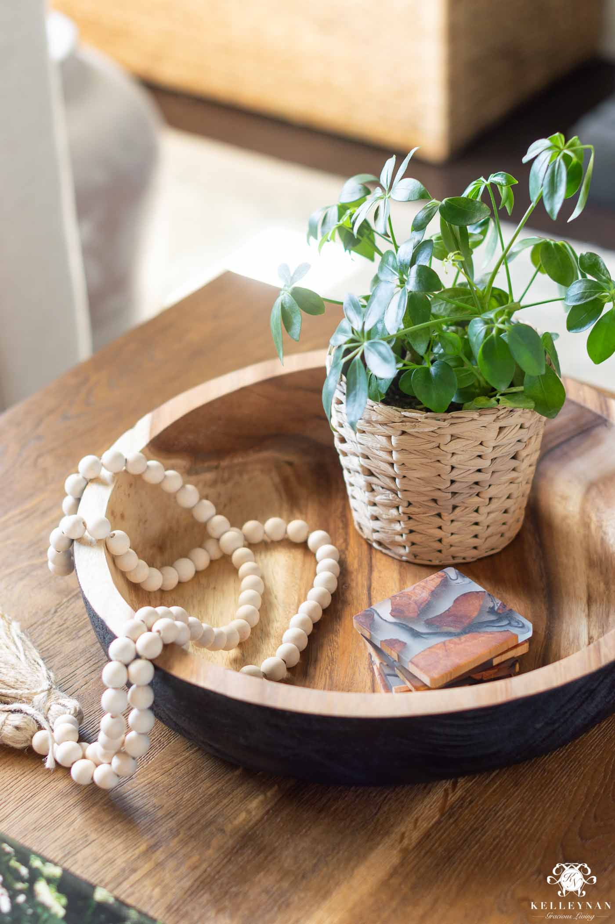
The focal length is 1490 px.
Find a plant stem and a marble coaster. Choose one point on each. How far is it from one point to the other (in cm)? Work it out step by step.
Plant stem: pixel (501, 239), depth ≈ 94.1 cm
Marble coaster: pixel (445, 628), depth ≈ 90.8 cm
Offset in the image plane ≈ 24.6 cm
Depth offset = 94.1 − 90.8 = 3.3 cm
Straight-line distance = √(offset in the image plane² + depth offset²) = √(24.6² + 3.3²) = 24.8 cm
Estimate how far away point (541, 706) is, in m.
0.843
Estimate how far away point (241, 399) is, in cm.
112.1
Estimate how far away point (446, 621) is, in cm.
91.4
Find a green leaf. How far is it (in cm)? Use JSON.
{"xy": [332, 381], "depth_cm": 88.2}
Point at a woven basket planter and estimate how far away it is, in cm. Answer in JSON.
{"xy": [438, 478], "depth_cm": 97.7}
